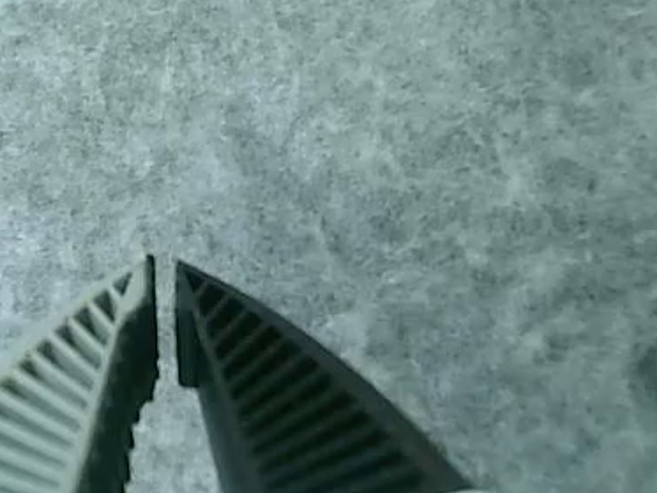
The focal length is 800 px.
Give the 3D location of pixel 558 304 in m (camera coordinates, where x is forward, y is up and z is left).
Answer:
(0.183, -0.013, -0.050)

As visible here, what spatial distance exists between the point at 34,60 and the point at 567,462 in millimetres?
155

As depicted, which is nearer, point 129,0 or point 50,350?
point 50,350

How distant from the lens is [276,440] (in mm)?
95

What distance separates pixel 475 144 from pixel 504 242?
0.024 m

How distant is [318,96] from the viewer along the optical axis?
0.187m

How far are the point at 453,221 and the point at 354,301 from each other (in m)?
0.029

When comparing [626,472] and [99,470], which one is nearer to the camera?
[99,470]

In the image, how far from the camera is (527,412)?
181mm

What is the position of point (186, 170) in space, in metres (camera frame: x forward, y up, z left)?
(0.185, 0.018, 0.034)

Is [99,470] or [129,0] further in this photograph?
[129,0]

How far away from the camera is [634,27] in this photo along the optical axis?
7.48 inches

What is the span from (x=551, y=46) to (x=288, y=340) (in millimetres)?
113

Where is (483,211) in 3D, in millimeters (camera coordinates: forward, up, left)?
(185, 8, -35)

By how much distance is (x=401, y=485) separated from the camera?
0.087 metres

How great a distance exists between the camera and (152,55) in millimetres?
192

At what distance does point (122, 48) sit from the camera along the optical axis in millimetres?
192

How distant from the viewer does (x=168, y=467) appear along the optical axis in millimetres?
177

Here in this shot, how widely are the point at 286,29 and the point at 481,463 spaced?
0.110m

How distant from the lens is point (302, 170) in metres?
0.185

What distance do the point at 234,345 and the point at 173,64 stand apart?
0.100 metres
